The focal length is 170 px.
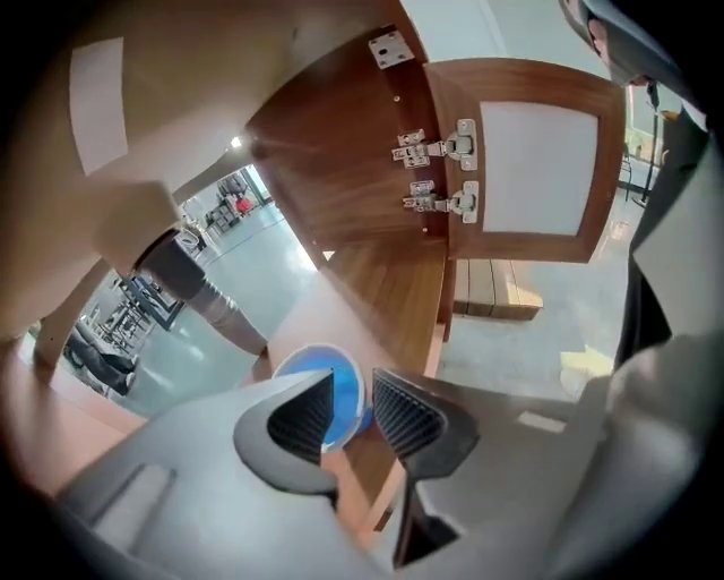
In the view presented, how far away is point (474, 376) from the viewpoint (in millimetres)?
445

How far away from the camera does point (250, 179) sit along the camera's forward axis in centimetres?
312.5

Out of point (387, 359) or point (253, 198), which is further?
point (253, 198)

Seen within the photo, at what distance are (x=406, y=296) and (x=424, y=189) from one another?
16.1 centimetres

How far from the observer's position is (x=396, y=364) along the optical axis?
6.48 inches

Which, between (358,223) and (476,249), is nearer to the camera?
(476,249)

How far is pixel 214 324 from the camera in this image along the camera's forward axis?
13.9cm

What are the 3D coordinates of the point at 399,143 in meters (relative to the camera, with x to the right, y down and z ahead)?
(0.057, -0.196, 0.192)

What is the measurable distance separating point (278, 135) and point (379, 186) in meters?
0.218

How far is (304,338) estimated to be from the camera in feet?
0.743

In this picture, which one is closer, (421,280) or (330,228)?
(421,280)

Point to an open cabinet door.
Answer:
[536,171]

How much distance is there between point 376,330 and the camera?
0.658ft

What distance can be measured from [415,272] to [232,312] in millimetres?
238

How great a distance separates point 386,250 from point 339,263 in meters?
0.090

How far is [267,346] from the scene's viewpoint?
0.780 feet

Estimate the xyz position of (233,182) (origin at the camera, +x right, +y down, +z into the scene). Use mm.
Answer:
(-2812, -2321, 2998)

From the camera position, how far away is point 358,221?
1.059 ft
